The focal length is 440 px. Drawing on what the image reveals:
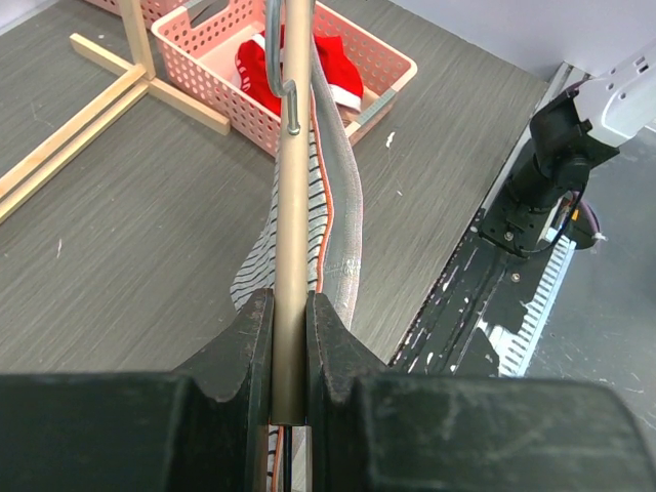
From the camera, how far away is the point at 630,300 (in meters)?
0.58

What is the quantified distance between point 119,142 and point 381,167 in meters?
0.35

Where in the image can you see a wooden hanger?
[296,155]

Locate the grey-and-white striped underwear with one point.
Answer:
[339,226]

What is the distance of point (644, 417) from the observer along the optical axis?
1.667ft

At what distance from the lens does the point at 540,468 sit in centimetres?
3.2

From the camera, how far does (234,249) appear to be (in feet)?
1.70

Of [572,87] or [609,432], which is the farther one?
[572,87]

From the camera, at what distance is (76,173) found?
52.5 cm

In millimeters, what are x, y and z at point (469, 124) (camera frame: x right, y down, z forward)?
(210, -181, 680)

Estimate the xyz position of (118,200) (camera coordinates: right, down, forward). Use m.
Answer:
(-0.255, -0.056, 0.518)

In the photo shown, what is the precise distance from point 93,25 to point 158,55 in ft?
0.46

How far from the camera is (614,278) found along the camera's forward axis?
591 millimetres

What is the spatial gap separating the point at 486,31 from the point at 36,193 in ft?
2.52

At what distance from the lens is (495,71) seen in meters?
0.75

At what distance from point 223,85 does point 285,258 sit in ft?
1.51

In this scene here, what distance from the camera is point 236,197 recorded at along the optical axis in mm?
550

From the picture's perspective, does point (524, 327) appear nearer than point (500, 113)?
Yes

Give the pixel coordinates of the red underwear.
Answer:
(334,77)
